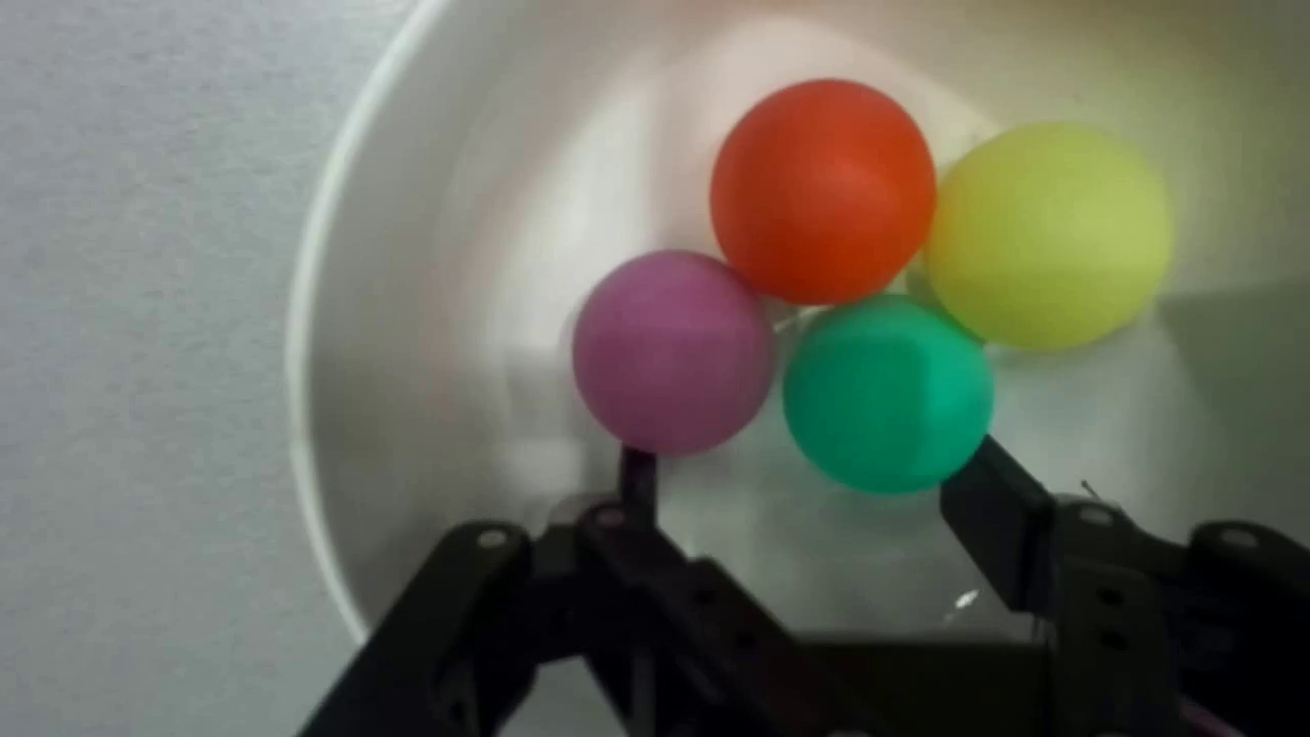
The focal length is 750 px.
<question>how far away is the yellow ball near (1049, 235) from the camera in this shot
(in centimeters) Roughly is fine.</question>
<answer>12</answer>
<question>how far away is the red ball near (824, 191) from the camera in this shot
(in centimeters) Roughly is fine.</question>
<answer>12</answer>
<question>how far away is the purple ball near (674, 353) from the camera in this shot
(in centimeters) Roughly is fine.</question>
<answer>13</answer>
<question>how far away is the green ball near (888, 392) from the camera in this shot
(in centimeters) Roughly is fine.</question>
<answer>13</answer>
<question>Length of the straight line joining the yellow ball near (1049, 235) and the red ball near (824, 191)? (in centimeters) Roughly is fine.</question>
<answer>4</answer>
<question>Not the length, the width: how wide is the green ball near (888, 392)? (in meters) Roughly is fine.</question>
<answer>0.04</answer>
